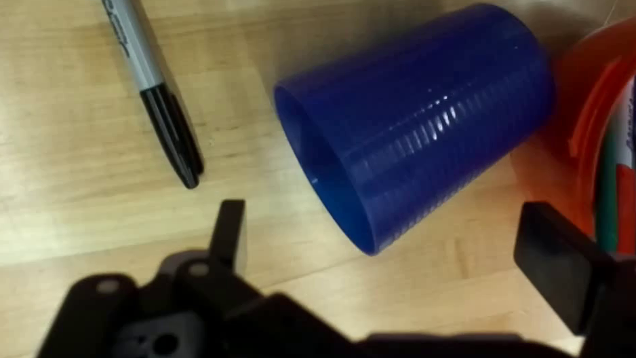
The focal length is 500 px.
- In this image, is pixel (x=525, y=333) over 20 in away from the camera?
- no
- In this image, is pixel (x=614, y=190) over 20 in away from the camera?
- no
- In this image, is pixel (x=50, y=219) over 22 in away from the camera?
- no
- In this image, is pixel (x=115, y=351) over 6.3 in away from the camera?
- no
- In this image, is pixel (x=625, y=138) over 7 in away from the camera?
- yes
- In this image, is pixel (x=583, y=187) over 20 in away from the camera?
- no
